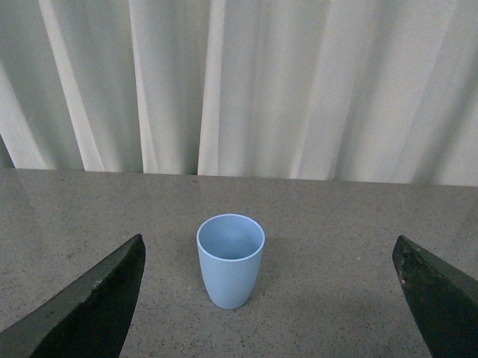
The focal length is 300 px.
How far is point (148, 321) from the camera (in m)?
0.367
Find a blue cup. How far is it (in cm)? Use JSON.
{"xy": [231, 239], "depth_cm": 39.9}
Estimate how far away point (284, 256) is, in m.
0.469
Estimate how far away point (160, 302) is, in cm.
39.1
